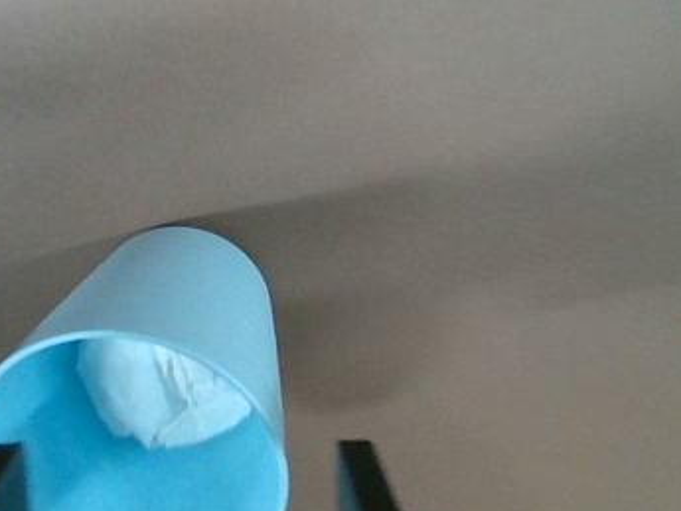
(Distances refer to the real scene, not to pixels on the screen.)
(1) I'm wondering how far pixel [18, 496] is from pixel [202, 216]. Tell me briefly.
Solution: Looks like 10.5 centimeters.
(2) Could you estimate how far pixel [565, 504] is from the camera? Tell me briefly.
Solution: 27.9 centimeters, roughly.
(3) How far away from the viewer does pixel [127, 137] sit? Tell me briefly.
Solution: Somewhere near 21.8 centimeters.
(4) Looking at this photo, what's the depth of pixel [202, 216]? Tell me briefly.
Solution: About 23.0 centimeters.
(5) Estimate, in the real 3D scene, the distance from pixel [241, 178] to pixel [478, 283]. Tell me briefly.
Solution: Around 7.9 centimeters, point to point.
